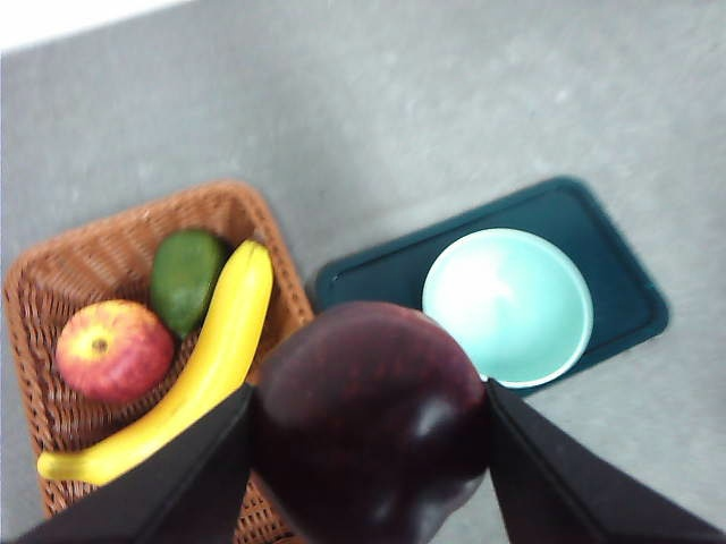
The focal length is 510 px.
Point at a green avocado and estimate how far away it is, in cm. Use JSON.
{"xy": [184, 278], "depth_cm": 37.5}
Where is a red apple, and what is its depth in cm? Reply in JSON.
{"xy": [115, 350], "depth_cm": 34.3}
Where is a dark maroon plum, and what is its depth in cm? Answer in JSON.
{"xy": [369, 425], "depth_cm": 9.6}
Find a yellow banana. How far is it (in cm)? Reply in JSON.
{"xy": [194, 380], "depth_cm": 36.0}
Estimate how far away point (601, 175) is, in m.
0.491
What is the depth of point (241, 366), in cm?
36.7
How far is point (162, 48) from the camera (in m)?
0.541
